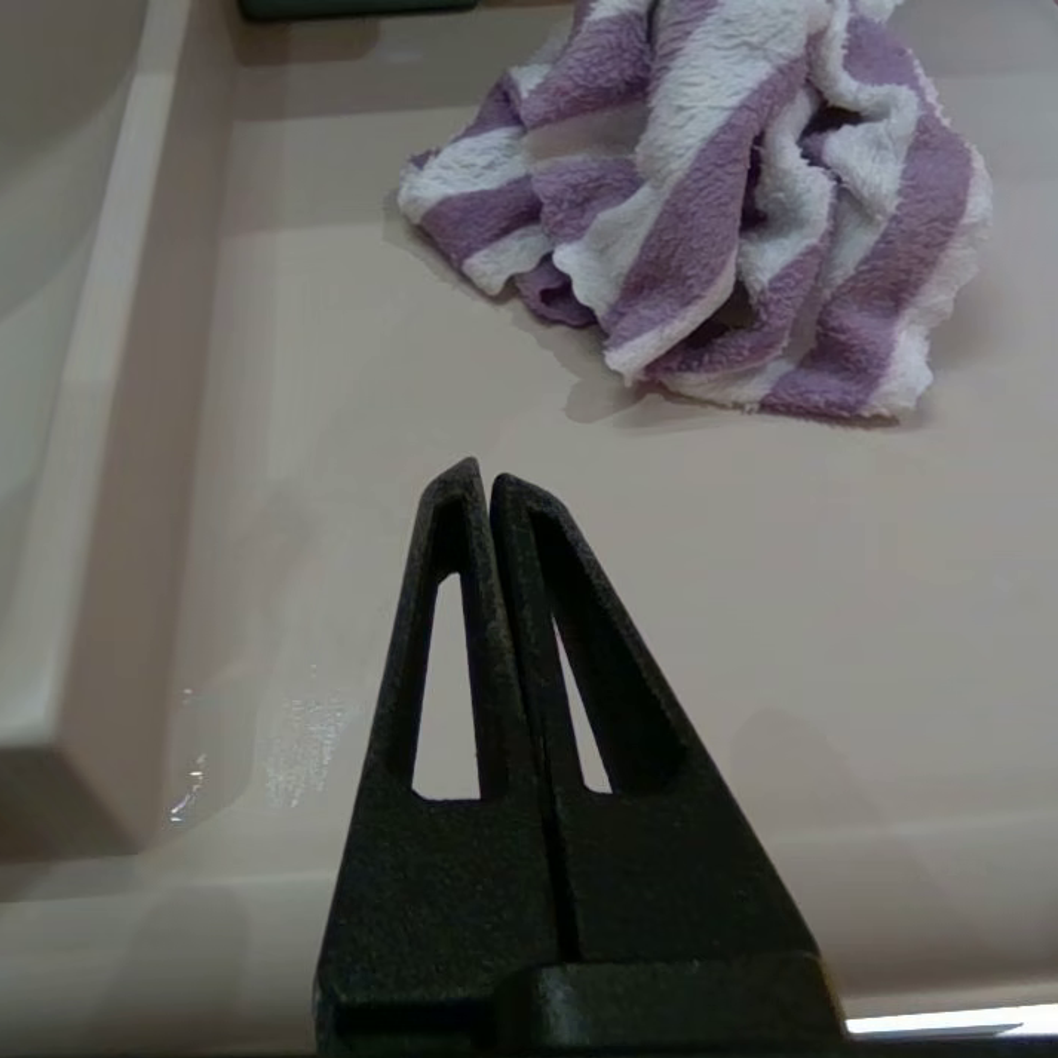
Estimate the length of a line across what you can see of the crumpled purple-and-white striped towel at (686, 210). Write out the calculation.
Real size ~ 17.3 cm
Edges: (401, 210), (990, 210)
Size in pixels = 990 - 401 = 589 px
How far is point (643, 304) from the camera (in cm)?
25.9
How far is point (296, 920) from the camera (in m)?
0.204
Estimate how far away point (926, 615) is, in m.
0.233
